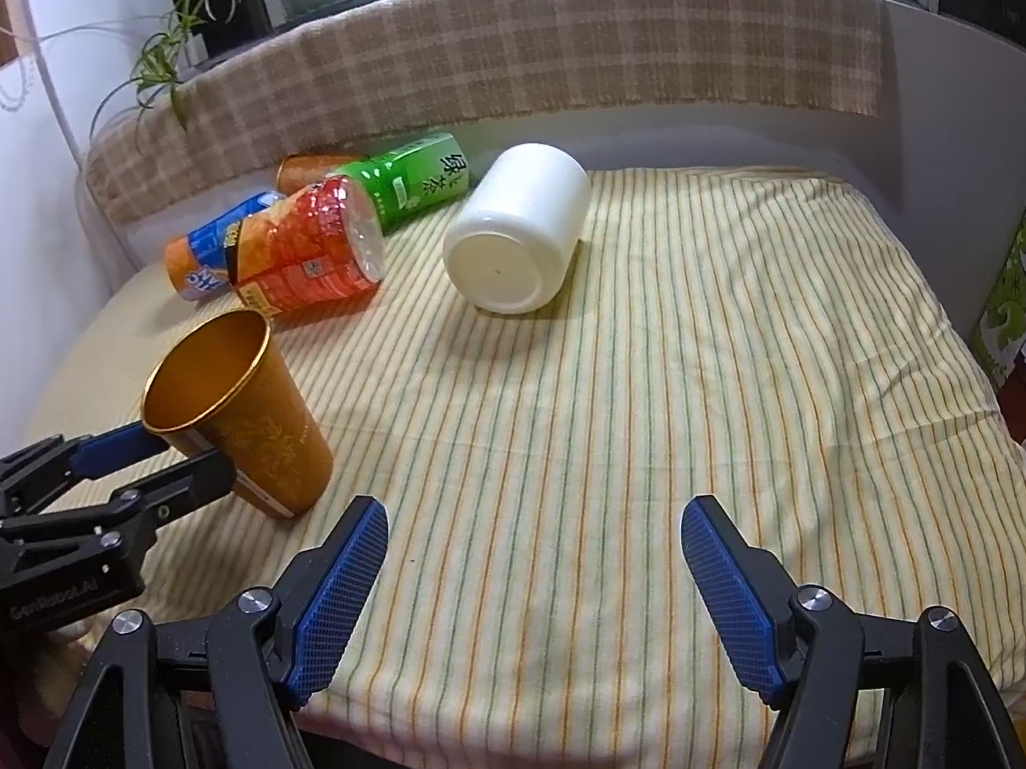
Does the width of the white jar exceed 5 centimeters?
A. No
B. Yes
B

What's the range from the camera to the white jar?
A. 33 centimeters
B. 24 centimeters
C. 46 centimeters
B

